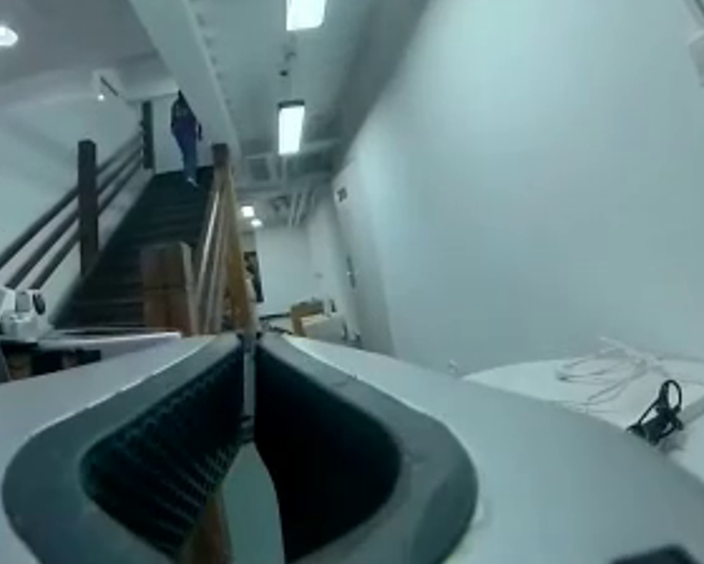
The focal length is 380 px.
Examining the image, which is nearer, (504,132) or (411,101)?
(504,132)

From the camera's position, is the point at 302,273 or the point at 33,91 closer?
the point at 33,91

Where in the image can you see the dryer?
(662,411)

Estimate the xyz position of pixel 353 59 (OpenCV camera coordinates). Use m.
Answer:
(0.080, -1.667, 2.601)

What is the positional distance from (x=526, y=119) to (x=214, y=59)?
2.015 meters

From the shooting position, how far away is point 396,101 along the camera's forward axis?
7.166 feet

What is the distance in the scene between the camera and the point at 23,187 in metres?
2.126

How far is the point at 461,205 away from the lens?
5.897 feet

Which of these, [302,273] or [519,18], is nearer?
[519,18]

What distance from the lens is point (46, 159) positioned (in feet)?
7.852

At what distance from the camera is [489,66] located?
1250mm

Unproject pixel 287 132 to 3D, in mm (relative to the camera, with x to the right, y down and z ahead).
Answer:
(-512, -1247, 3014)

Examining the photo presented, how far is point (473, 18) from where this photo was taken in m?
1.213

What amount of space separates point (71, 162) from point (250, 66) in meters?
2.014

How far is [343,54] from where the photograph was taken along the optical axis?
247.4cm

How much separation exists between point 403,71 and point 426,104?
0.300 metres

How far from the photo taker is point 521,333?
1.552 meters

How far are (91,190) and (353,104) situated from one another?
260.2 centimetres
